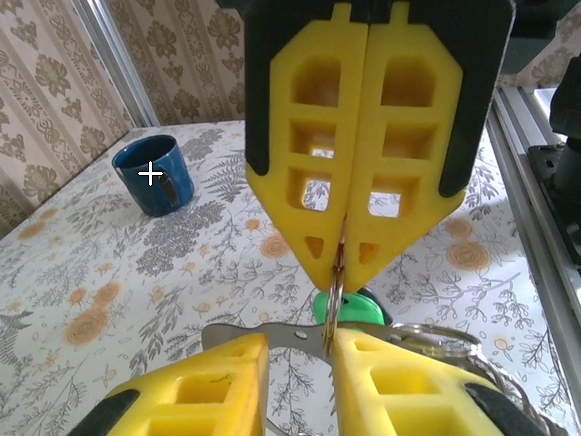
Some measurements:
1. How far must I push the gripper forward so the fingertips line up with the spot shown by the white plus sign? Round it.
Approx. 36 cm.
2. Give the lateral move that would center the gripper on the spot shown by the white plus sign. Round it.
Just about 19 cm to the left.
